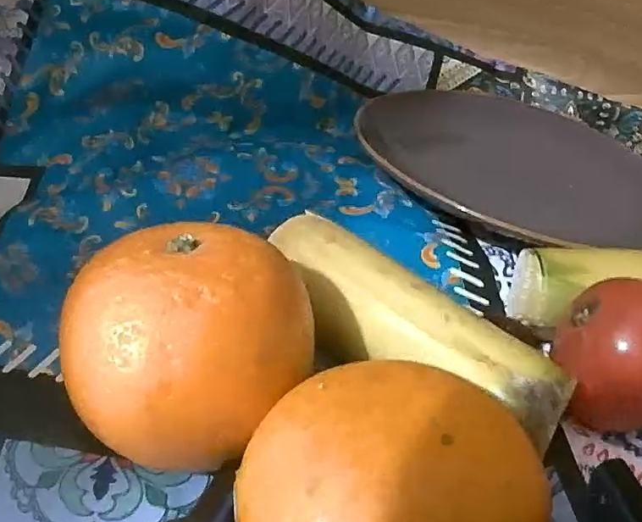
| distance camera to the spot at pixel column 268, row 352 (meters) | 0.108 |
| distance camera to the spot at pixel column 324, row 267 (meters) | 0.155 |
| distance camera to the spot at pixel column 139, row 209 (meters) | 0.226 |
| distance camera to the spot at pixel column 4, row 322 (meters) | 0.158 |
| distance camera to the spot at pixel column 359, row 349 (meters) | 0.142 |
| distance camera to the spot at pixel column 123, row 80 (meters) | 0.253 |
